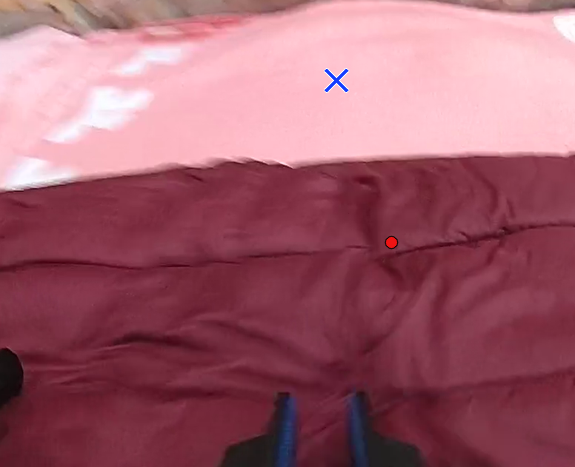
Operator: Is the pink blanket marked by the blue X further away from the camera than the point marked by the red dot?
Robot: Yes.
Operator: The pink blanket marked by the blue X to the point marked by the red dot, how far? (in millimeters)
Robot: 282
